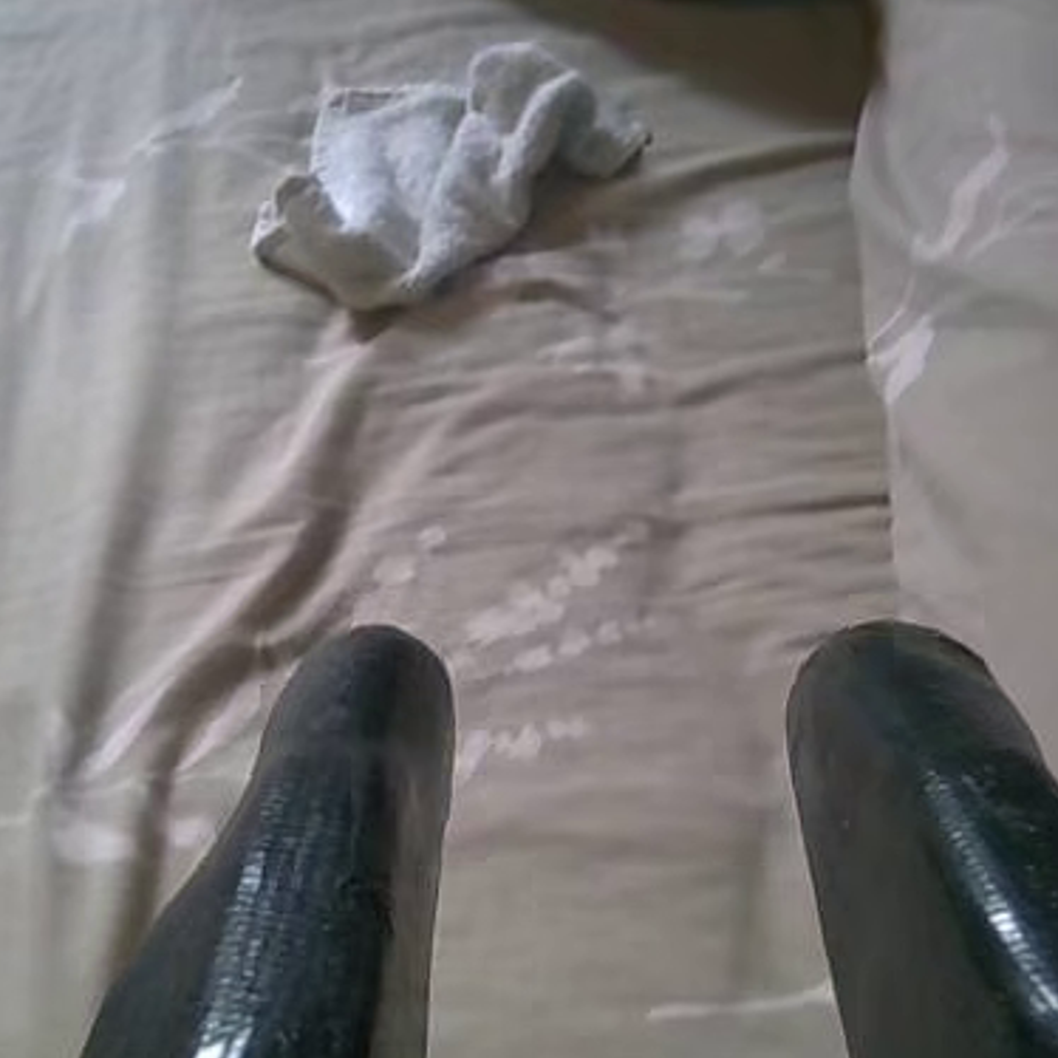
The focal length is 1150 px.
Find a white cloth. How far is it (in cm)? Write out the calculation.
Position in the image: (414, 188)
Endpoints: (272, 265), (573, 69)
Span in pixels = sqrt((573 - 272)^2 + (265 - 69)^2) = 359 px
Real span: about 17.8 cm
Depth = focal length * real span / span in pixels = 1150 * 17.8 / 359 = 57.0 cm
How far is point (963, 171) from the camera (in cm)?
42.2
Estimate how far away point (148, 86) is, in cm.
66.0
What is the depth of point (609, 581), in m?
0.451
